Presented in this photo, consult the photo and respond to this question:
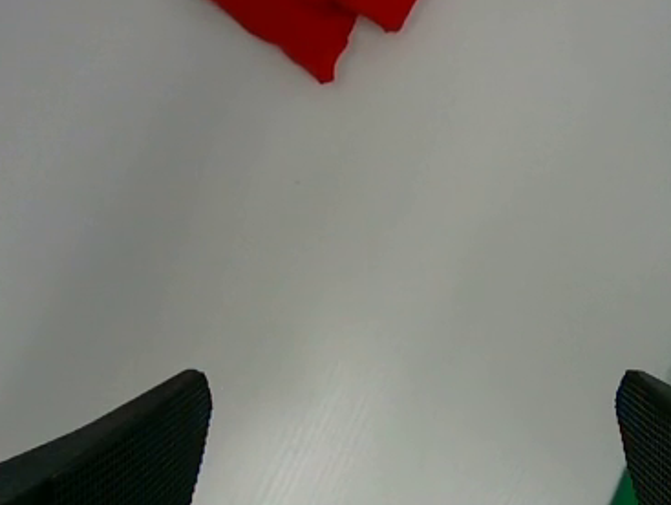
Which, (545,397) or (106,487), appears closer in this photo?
(106,487)

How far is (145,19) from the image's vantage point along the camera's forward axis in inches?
19.42

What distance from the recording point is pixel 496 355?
490 millimetres

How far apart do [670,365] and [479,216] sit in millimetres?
182

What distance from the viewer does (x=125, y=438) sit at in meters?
0.111

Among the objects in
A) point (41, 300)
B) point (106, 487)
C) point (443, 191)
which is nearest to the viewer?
point (106, 487)

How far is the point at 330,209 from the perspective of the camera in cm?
49.1

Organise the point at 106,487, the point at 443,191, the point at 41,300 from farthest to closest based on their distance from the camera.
the point at 443,191
the point at 41,300
the point at 106,487

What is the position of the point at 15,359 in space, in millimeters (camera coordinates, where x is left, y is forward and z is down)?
(192, 456, 65)

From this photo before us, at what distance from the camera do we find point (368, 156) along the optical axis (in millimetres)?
499

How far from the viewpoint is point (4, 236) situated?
0.465 meters

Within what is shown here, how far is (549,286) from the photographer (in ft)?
1.645

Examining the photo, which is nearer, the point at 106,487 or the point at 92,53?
the point at 106,487

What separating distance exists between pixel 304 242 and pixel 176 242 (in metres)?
0.081

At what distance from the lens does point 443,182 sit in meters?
0.503

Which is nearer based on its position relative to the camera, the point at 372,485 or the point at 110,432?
the point at 110,432

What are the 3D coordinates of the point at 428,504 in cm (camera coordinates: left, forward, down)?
(-6.3, 47.1, 17.0)

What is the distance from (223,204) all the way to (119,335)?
106mm

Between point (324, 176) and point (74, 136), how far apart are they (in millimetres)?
158

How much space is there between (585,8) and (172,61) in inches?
11.89

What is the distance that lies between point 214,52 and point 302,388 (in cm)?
22.9

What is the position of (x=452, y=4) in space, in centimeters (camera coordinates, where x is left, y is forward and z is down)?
(-8.5, 52.1, -17.7)

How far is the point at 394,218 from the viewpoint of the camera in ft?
1.625
